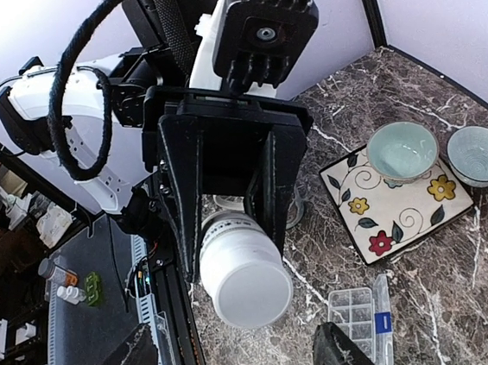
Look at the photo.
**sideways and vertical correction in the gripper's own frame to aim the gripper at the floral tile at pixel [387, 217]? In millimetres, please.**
Go 241 mm right and 138 mm down.

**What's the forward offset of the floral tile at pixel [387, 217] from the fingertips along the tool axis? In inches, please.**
Close to 12 in.

